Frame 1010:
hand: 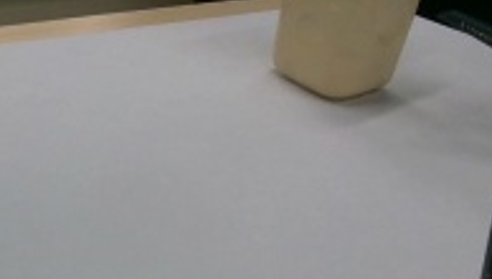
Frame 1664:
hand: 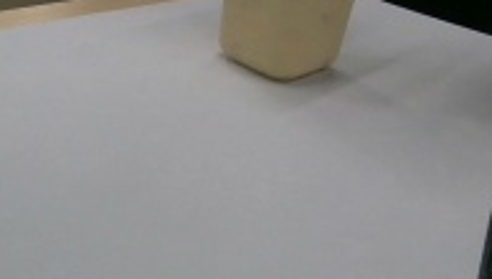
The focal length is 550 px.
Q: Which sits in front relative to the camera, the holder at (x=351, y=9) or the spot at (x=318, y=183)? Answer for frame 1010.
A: the spot at (x=318, y=183)
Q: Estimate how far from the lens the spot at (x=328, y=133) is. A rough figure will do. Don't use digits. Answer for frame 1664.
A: thirty-eight centimetres
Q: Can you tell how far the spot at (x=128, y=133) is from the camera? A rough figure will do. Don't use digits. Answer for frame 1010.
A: thirty-five centimetres
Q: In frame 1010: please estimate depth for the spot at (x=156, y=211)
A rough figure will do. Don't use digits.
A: twenty-eight centimetres
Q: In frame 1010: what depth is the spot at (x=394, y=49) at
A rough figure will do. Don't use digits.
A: forty-five centimetres
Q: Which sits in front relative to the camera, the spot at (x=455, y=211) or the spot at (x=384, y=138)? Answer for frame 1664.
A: the spot at (x=455, y=211)
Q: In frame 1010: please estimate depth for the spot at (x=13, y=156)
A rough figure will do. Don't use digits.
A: thirty-one centimetres
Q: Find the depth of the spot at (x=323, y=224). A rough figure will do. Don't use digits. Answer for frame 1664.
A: twenty-nine centimetres
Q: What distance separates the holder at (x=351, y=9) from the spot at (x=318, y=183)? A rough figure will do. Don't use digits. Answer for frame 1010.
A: fourteen centimetres
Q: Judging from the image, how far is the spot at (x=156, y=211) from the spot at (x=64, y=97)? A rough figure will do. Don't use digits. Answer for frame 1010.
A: fourteen centimetres
